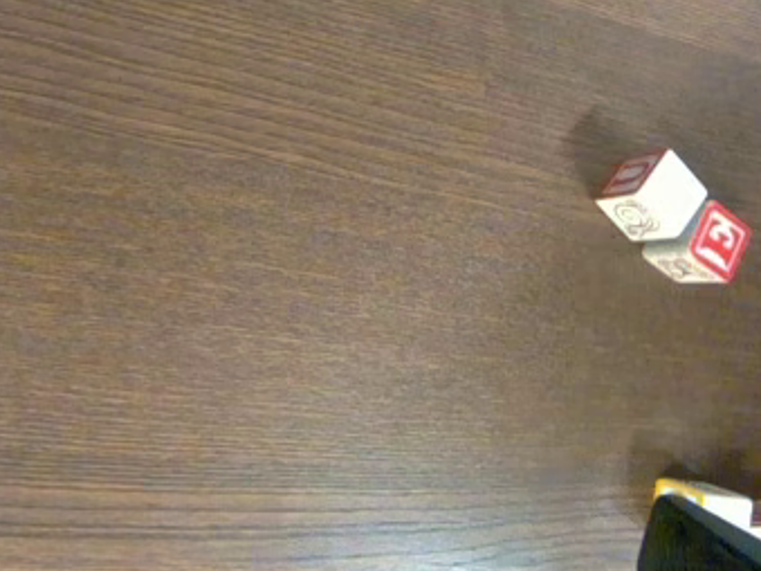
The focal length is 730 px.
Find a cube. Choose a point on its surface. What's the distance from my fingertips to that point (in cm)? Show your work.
Where the fingertips would meet: pixel (281, 541), depth ~ 9.5 cm
Cube: pixel (654, 194), depth ~ 33.7 cm
Ahead = object depth - fingertip depth = 33.7 - 9.5 = 24.2 cm
Right of the fingertips ~ 17.1 cm
Down from the fingertips ~ -7.5 cm
Distance = sqrt(ahead**2 + right**2 + down**2) = sqrt(24.2**2 + 17.1**2 + (-7.5)**2) = 30.6 cm
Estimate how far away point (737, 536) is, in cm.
7.8
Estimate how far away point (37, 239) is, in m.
0.288
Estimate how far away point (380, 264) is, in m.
0.330
